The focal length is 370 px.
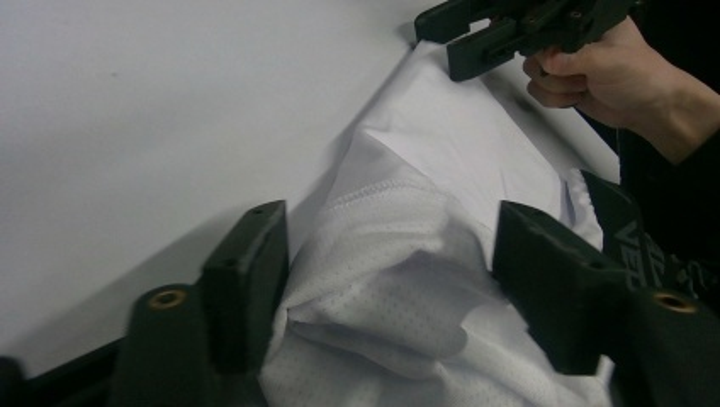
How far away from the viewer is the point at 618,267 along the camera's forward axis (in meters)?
0.07

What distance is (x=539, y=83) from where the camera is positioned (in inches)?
10.19

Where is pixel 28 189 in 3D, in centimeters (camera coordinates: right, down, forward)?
(-7.4, -0.3, 8.1)

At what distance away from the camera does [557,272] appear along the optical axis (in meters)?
0.07

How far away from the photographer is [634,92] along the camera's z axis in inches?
9.43

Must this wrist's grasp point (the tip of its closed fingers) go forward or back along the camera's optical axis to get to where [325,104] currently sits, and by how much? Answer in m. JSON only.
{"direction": "forward", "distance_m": 0.047}

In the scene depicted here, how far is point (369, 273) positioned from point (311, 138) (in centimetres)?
7.3

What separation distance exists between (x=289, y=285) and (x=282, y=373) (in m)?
0.02

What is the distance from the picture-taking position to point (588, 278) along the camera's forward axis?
0.216 ft

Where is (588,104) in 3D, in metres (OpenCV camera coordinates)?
(0.164, -0.071, 0.262)

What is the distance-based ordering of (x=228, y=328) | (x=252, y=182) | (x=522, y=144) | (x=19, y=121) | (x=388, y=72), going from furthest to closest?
1. (x=522, y=144)
2. (x=388, y=72)
3. (x=252, y=182)
4. (x=19, y=121)
5. (x=228, y=328)

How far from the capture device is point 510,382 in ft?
0.32

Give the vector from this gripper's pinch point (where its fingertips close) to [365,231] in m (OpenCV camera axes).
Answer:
(-0.008, 0.000, -0.018)

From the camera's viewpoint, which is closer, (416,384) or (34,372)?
(34,372)

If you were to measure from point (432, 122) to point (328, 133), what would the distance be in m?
0.06

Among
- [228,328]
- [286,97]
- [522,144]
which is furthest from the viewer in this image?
[522,144]

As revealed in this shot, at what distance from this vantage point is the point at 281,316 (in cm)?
8.2

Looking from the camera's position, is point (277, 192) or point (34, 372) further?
point (277, 192)

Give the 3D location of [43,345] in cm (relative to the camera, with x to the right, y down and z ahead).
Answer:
(-6.1, 2.7, 7.0)

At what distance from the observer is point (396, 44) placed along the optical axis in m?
0.23

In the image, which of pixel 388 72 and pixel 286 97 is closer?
pixel 286 97

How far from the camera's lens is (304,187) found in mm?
128

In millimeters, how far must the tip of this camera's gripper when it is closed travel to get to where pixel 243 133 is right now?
60

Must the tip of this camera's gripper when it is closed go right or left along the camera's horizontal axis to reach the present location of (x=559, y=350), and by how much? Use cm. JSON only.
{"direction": "right", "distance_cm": 2.9}

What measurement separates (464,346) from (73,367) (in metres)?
0.08

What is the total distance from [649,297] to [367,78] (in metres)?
0.16

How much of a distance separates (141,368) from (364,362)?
0.06 m
